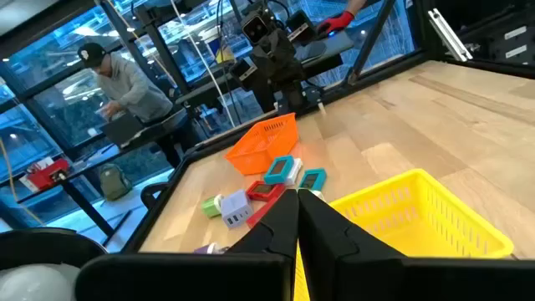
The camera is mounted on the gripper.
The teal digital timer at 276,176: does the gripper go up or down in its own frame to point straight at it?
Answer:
Down
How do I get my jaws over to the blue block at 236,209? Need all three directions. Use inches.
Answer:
Left: 2.4 inches, down: 6.6 inches and forward: 10.4 inches
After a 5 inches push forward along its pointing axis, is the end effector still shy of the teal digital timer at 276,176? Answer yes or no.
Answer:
Yes
